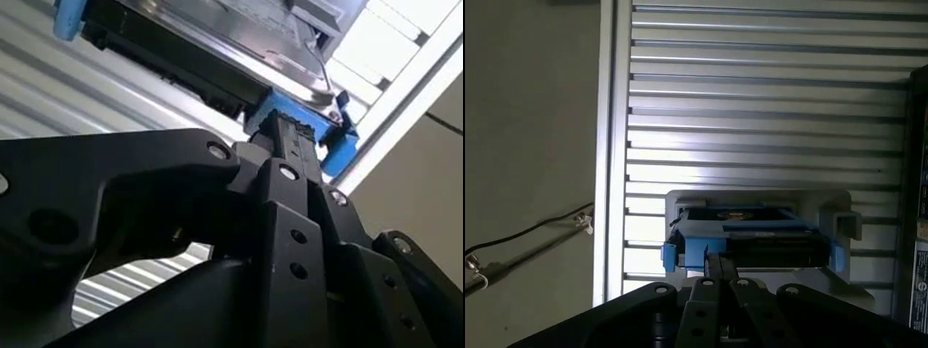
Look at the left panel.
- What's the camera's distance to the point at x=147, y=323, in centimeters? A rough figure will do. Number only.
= 7
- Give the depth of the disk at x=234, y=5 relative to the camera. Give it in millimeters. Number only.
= 206
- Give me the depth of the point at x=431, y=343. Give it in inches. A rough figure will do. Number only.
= 3
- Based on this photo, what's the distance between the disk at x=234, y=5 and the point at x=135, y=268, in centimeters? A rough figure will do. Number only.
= 30
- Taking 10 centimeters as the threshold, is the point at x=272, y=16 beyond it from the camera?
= yes
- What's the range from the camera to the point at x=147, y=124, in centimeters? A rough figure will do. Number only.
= 36
